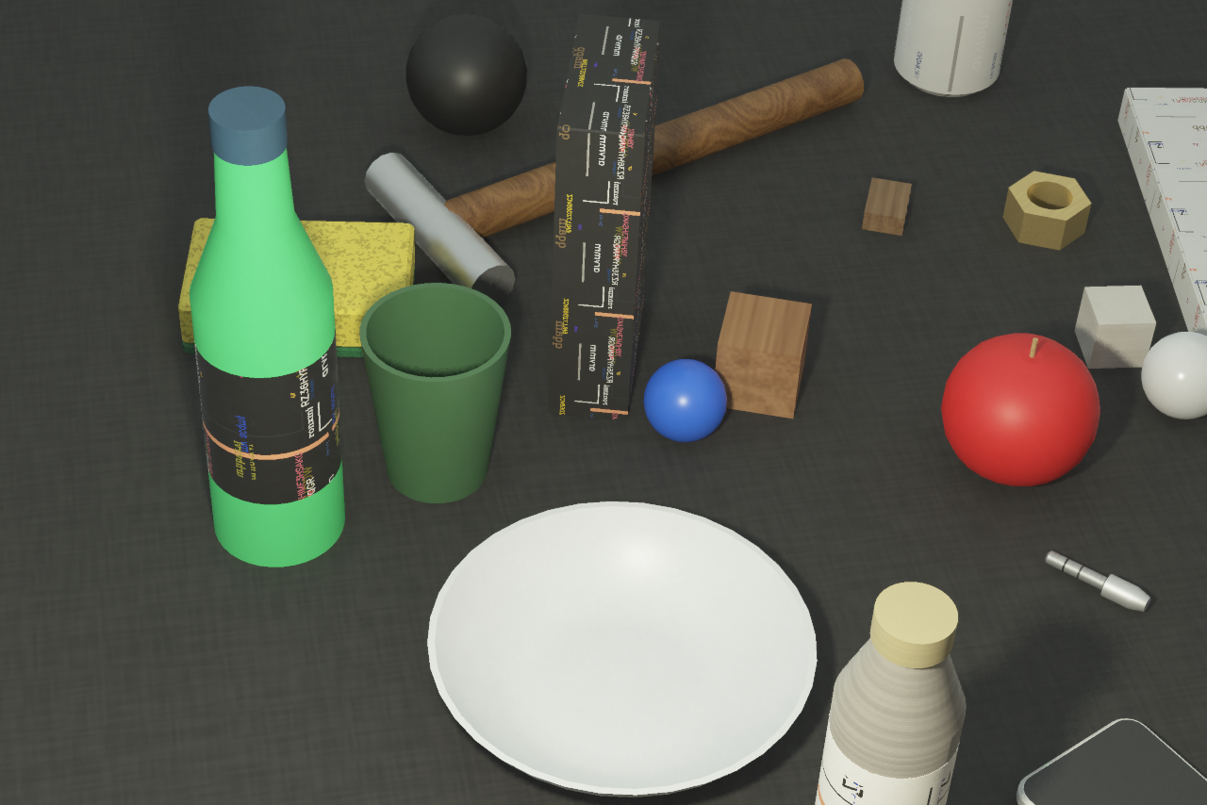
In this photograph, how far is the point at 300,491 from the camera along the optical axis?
1022mm

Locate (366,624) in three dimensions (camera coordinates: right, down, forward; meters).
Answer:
(-0.105, 0.098, 1.027)

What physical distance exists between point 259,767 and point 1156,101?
652 mm

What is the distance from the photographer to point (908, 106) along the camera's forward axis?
133.4 cm

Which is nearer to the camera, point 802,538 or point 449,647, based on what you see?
point 449,647

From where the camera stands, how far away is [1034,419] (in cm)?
106.0

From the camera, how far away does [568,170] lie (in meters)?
1.031

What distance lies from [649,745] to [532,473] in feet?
0.570

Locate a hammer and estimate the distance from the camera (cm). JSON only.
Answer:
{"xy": [533, 189], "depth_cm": 122.5}

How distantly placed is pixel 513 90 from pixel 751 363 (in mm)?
243

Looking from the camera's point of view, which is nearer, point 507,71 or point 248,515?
point 248,515

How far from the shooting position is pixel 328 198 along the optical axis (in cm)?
125.1

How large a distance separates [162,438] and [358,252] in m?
0.141

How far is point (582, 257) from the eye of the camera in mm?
1064

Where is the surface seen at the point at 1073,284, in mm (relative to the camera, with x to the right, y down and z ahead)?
(247, -62, 1221)

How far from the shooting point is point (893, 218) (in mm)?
1239

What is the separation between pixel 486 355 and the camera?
1075mm

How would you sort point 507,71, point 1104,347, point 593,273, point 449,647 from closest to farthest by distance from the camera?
point 449,647 → point 593,273 → point 1104,347 → point 507,71
